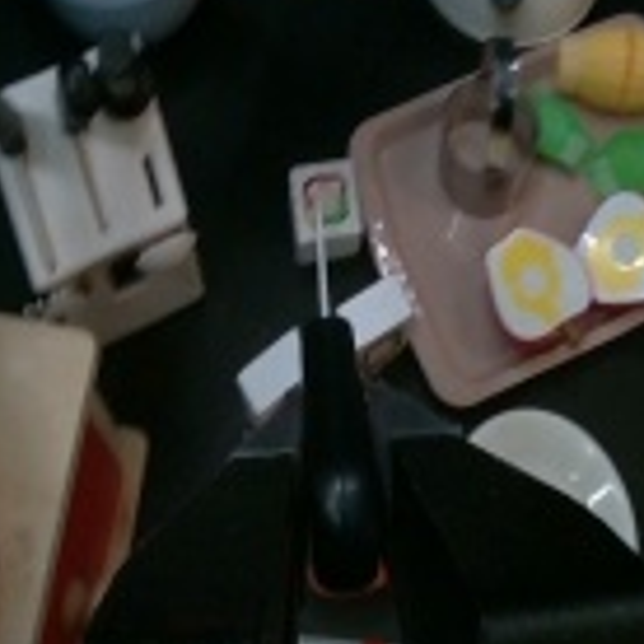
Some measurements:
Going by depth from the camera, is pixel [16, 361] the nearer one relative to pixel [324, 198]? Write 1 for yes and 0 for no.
1
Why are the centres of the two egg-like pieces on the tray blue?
The centres of the egg-like pieces are not blue; they are mainly yellow.
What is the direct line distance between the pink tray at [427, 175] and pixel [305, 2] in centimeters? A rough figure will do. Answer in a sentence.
In the real scene, the pink tray at [427, 175] and pixel [305, 2] are separated by 13 cm, point to point.
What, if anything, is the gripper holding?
The gripper is holding a tool with a black handle and a thin metal shaft.
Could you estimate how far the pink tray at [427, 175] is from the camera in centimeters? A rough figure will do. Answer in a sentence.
The camera is separated from the pink tray at [427, 175] by 44 cm.
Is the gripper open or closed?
Closed around a handle.
